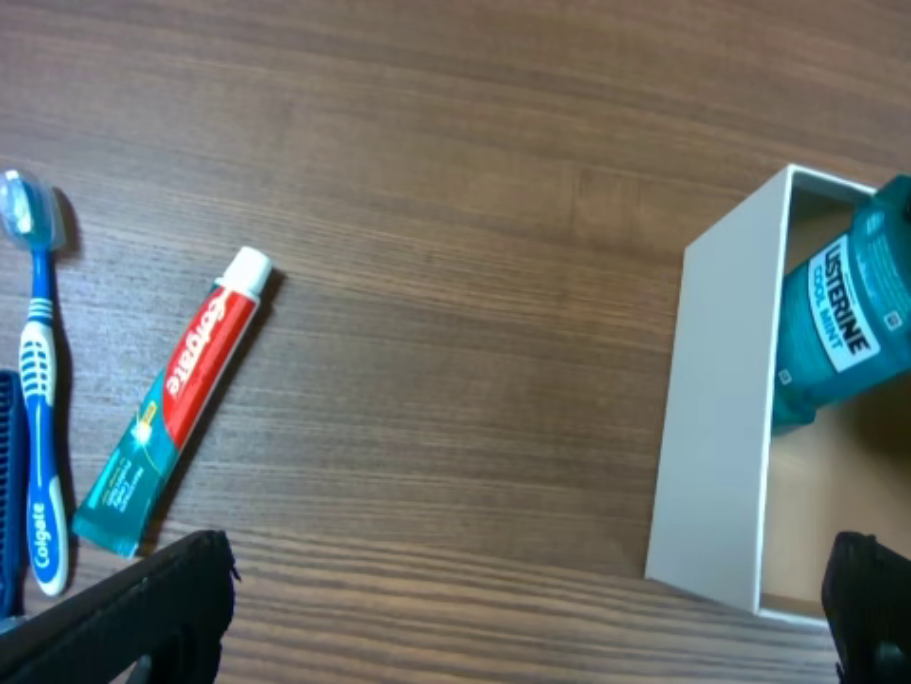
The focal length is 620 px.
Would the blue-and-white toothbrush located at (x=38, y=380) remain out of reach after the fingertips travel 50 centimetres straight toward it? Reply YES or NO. NO
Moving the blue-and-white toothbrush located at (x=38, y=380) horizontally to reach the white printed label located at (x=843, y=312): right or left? right
